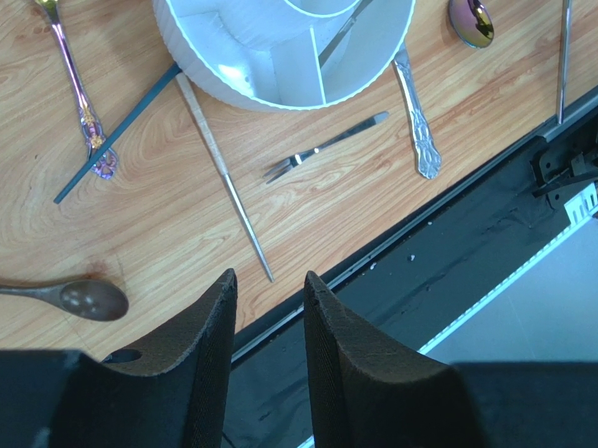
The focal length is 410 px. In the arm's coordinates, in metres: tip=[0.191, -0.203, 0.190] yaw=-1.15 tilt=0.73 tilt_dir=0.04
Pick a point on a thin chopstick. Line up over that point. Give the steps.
Thin chopstick: at (142, 103)
Spot straight below the gripper: (196, 205)
Gap right in the image ≈ -0.037 m
Gap up in the image ≈ 0.076 m
Image right, in the arm's axes = (cos(yaw), sin(yaw)) = (cos(-1.15), sin(-1.15)) = (0.408, -0.913)
Image up, in the arm's axes = (-sin(yaw), cos(yaw)) = (0.913, 0.408)
Move = gap right * image right + gap up * image up = -0.037 * (0.408, -0.913) + 0.076 * (0.913, 0.408) = (0.054, 0.065) m
Goal = tip + move = (0.191, -0.203) + (0.054, 0.065) = (0.245, -0.138) m
Distance to move = sqrt(0.054^2 + 0.065^2) = 0.085 m
Lined up already (within 0.02 m)? 0.085 >= 0.02, so no
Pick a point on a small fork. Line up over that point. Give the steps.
Small fork: at (292, 162)
Spot straight below the gripper: (196, 205)
Gap right in the image ≈ 0.079 m
Gap up in the image ≈ 0.034 m
Image right, in the arm's axes = (cos(yaw), sin(yaw)) = (cos(-1.15), sin(-1.15)) = (0.408, -0.913)
Image up, in the arm's axes = (-sin(yaw), cos(yaw)) = (0.913, 0.408)
Move = gap right * image right + gap up * image up = 0.079 * (0.408, -0.913) + 0.034 * (0.913, 0.408) = (0.063, -0.058) m
Goal = tip + move = (0.191, -0.203) + (0.063, -0.058) = (0.254, -0.261) m
Distance to move = sqrt(0.063^2 + (-0.058)^2) = 0.086 m
Lined up already (within 0.02 m)? 0.086 >= 0.02, so no
